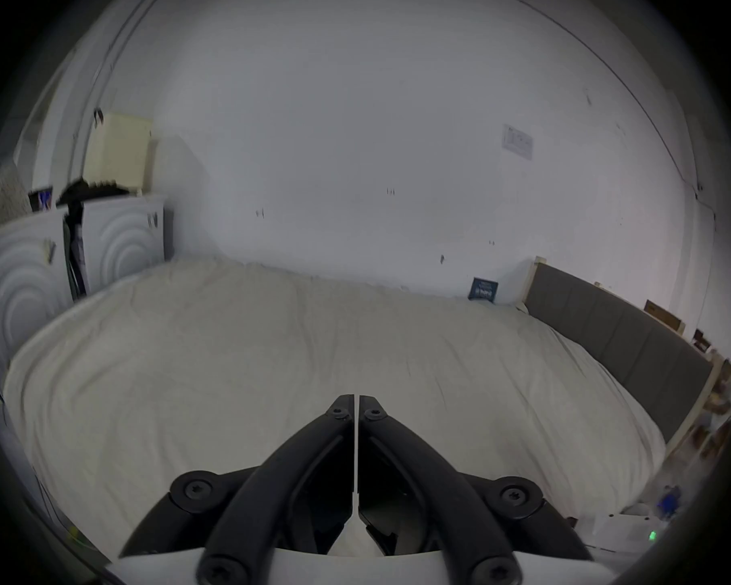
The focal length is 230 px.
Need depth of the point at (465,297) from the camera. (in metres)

1.236

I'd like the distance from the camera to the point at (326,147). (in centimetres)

96.6

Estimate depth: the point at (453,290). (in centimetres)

122.7

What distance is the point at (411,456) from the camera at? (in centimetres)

6.0

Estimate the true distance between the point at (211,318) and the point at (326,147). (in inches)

36.3

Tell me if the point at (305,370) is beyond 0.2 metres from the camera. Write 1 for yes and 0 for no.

1

